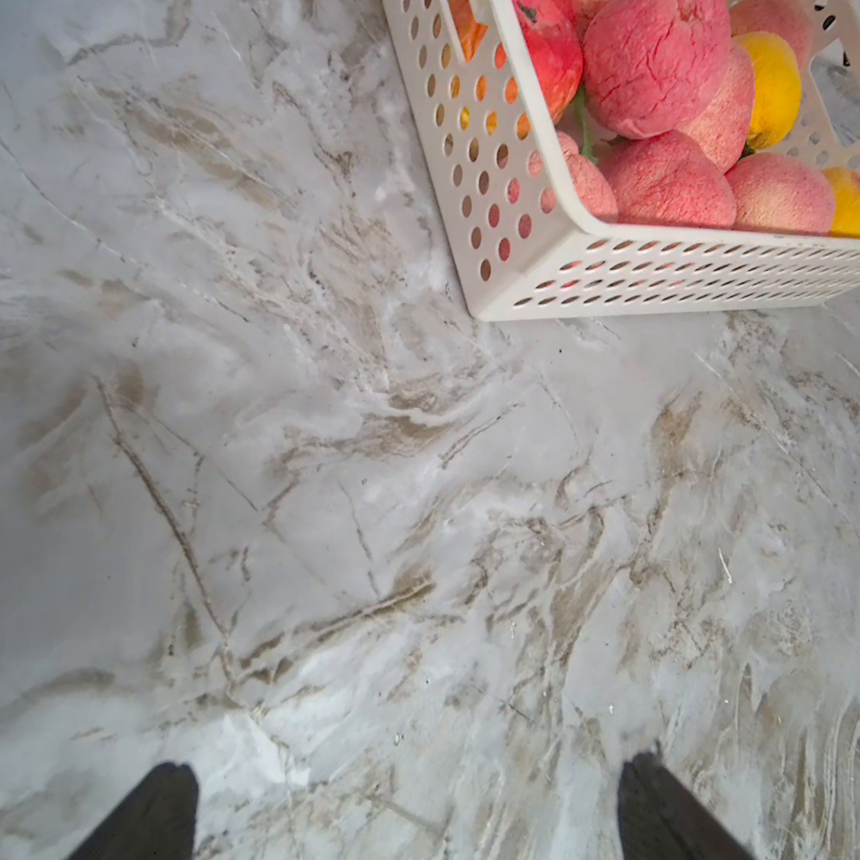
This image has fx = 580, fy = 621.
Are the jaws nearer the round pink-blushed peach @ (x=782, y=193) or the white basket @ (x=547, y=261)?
The white basket
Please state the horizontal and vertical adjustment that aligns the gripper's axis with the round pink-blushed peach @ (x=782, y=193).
Right by 19.8 cm / up by 6.7 cm
